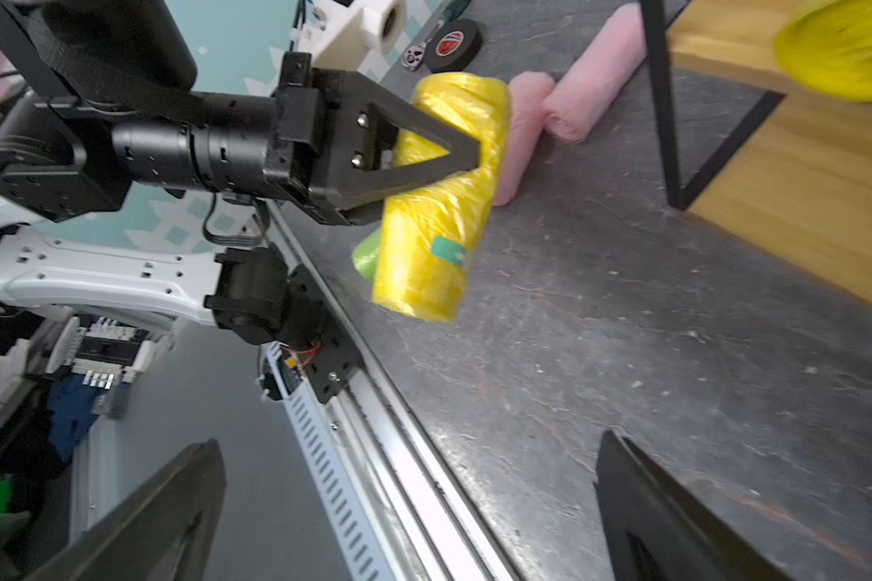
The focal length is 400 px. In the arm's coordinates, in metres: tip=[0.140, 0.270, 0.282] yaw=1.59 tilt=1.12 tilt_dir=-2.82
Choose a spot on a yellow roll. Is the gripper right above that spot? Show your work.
Yellow roll: at (846, 38)
Spot straight below the gripper: (605, 508)
Gap right in the picture ≈ 0.151 m
Gap up in the picture ≈ 0.131 m
Picture right, in the arm's axes = (cos(yaw), sin(yaw)) = (cos(1.59), sin(1.59)) = (-0.019, 1.000)
Picture up, in the arm's axes = (-sin(yaw), cos(yaw)) = (-1.000, -0.019)
Move = gap right · picture right + gap up · picture up = 0.151 · (-0.019, 1.000) + 0.131 · (-1.000, -0.019) = (-0.134, 0.149) m
Goal = tip + move = (0.140, 0.270) + (-0.134, 0.149) = (0.006, 0.419) m
Length of the move = √((-0.134)² + 0.149²) = 0.200 m
Lined up (within 0.02 m)? 0.200 ≥ 0.02, so no
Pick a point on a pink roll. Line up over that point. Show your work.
Pink roll: at (587, 89)
Spot straight below the gripper: (605, 508)
Gap right in the picture ≈ 0.075 m (measured parallel to the ground, though from here the point appears left of the landing spot)
Gap up in the picture ≈ 0.329 m
Picture right, in the arm's axes = (cos(yaw), sin(yaw)) = (cos(1.59), sin(1.59)) = (-0.019, 1.000)
Picture up, in the arm's axes = (-sin(yaw), cos(yaw)) = (-1.000, -0.019)
Move = gap right · picture right + gap up · picture up = 0.075 · (-0.019, 1.000) + 0.329 · (-1.000, -0.019) = (-0.330, 0.069) m
Goal = tip + move = (0.140, 0.270) + (-0.330, 0.069) = (-0.190, 0.339) m
Length of the move = √((-0.330)² + 0.069²) = 0.337 m
Already lined up (within 0.02 m)? 0.337 ≥ 0.02, so no
